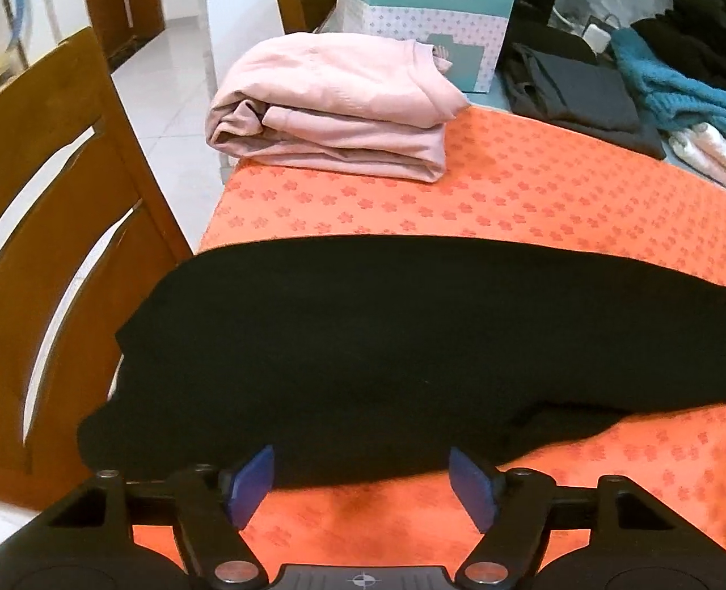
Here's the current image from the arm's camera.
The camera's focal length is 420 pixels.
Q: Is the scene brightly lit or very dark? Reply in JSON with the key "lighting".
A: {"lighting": "brightly lit"}
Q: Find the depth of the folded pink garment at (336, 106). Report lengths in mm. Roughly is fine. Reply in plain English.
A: The range from the camera to the folded pink garment at (336, 106) is 300 mm.
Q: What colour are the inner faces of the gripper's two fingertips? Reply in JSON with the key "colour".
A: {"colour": "blue"}
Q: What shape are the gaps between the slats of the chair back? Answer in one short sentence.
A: They are long, narrow and gently curved.
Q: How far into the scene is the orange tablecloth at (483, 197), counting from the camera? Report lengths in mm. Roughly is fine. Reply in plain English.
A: From the viewpoint of this photo, the orange tablecloth at (483, 197) is 335 mm away.
